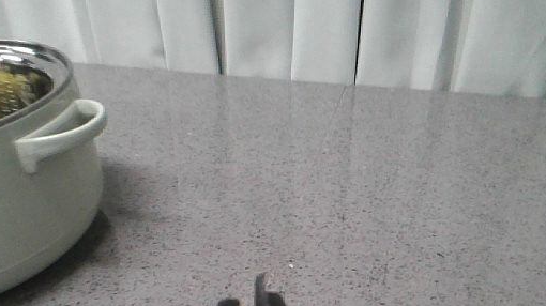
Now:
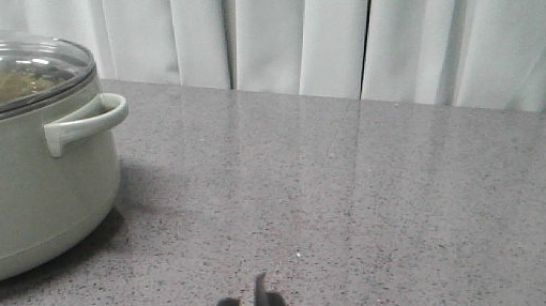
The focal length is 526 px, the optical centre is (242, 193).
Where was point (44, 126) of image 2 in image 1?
[16, 142]
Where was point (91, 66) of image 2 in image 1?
[68, 70]
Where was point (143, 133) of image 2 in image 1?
[129, 125]
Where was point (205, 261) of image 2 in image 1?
[193, 275]
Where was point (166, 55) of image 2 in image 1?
[151, 37]
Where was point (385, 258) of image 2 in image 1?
[382, 268]
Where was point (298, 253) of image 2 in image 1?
[290, 263]
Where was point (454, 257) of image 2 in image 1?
[453, 266]
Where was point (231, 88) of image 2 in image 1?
[220, 73]
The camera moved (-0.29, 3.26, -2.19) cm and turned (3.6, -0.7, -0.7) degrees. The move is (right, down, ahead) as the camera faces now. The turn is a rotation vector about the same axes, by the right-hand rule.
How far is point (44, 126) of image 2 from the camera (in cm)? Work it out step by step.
Same point in image 1: (16, 142)
Lens distortion: small
With the camera's turn undone = (16, 142) rotated by (-3.6, 0.7, 0.7) degrees = (25, 173)
Parallax in y = 173 − 126 = 47 px
Pixels from centre = 173 − 193 = -20 px
Depth = (focal length × move down − pixels from centre × move ahead) / parallax = (526 × 3.26 − (-20) × (-2.19)) / 47 = (1714.76 − 43.8) / 47 = 1670.96 / 47 = 35.6 cm
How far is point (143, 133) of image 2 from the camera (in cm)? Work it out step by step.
Same point in image 1: (129, 125)
Lens distortion: small
With the camera's turn undone = (129, 125) rotated by (-3.6, 0.7, 0.7) degrees = (137, 157)
Parallax in y = 157 − 133 = 24 px
Pixels from centre = 157 − 193 = -36 px
Depth = (focal length × move down − pixels from centre × move ahead) / parallax = (526 × 3.26 − (-36) × (-2.19)) / 24 = (1714.76 − 78.84) / 24 = 1635.92 / 24 = 68.2 cm
